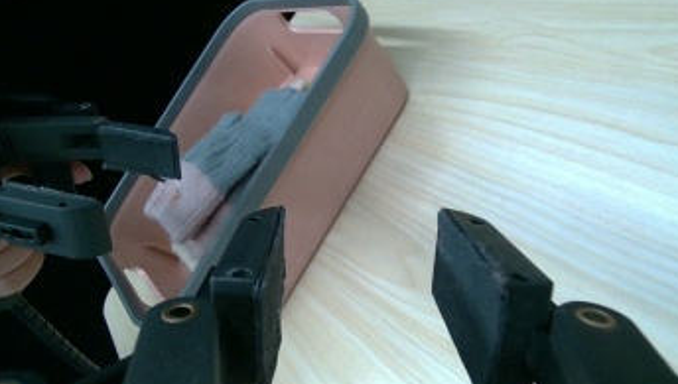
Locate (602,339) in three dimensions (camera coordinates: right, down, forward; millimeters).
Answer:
(38, 21, 62)

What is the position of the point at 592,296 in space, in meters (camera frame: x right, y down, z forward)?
(0.122, 0.051, 0.210)

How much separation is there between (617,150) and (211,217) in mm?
258

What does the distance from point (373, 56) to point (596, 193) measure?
16.3cm

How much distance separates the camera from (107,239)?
158mm

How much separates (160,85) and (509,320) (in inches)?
41.15

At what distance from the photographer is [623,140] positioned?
235 millimetres

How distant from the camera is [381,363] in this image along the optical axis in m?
0.26

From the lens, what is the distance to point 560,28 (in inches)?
11.52

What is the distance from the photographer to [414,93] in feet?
1.13

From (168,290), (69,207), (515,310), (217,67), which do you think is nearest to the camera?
(515,310)

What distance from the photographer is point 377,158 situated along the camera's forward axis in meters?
0.34

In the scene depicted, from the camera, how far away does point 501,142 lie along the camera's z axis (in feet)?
0.92

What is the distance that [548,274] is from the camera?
226 mm

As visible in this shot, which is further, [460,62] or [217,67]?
[217,67]

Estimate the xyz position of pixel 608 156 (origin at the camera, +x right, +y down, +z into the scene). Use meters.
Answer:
(0.144, -0.019, 0.237)

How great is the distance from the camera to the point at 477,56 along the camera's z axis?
32.5 centimetres

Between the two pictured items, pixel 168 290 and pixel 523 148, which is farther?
pixel 168 290

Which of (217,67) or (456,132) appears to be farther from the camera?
(217,67)

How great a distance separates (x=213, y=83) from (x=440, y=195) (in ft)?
0.84

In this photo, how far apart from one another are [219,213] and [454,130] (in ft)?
0.58

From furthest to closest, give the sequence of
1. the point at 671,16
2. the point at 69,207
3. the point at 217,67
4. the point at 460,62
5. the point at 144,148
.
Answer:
1. the point at 217,67
2. the point at 460,62
3. the point at 671,16
4. the point at 144,148
5. the point at 69,207

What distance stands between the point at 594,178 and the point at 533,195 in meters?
0.03
